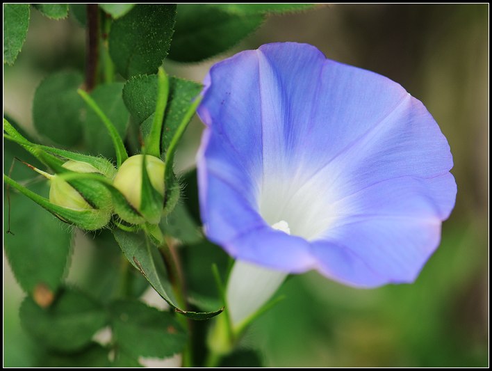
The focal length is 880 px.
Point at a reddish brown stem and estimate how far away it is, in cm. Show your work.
Position in the image: (92, 46)
Opposite edges: (89, 90), (94, 4)
Apparent size = sqrt((94 - 89)^2 + (90 - 4)^2) = 86 px
Real size ≈ 1.9 cm
Depth = focal length * real size / apparent size = 880 * 1.9 / 86 = 19.4 cm
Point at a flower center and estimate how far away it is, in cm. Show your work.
Position in the image: (299, 203)
Opposite edges: (258, 193), (339, 214)
Apparent size = sqrt((339 - 258)^2 + (214 - 193)^2) = 84 px
Real size ≈ 1.8 cm
Depth = focal length * real size / apparent size = 880 * 1.8 / 84 = 18.9 cm
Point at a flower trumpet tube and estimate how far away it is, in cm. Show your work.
Position in the image: (320, 168)
Opposite edges: (203, 97), (439, 239)
Apparent size = sqrt((439 - 203)^2 + (239 - 97)^2) = 275 px
Real size ≈ 5.5 cm
Depth = focal length * real size / apparent size = 880 * 5.5 / 275 = 17.6 cm
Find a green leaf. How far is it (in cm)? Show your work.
Position in the image: (35, 244)
Opposite edges: (31, 170), (46, 294)
Apparent size = sqrt((46 - 31)^2 + (294 - 170)^2) = 125 px
Real size ≈ 2.8 cm
Depth = focal length * real size / apparent size = 880 * 2.8 / 125 = 19.7 cm
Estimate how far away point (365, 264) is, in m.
0.159
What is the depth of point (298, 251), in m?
0.154
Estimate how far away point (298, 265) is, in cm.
15.1
